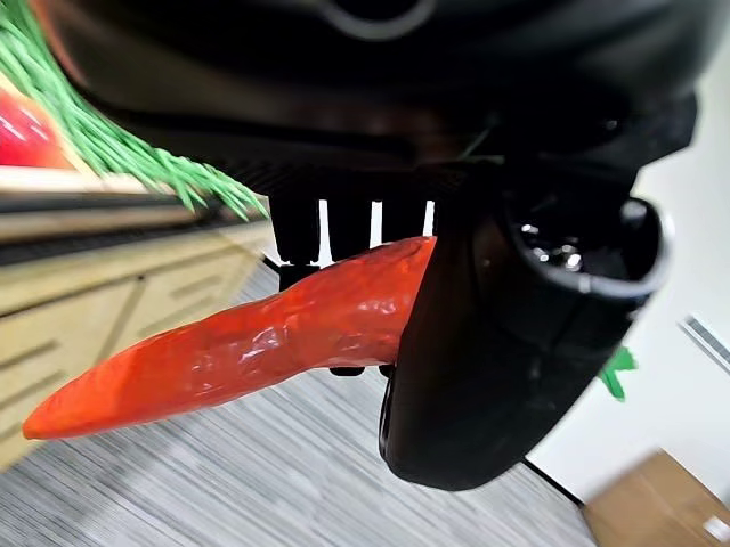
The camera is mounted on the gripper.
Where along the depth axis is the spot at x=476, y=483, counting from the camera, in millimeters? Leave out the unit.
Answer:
80
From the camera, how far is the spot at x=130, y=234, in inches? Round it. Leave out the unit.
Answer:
16
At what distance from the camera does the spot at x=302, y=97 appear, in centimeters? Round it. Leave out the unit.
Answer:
5
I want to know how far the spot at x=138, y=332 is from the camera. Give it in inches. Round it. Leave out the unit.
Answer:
29
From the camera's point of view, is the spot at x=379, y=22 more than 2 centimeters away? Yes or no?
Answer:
yes
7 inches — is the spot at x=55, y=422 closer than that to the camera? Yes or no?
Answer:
yes
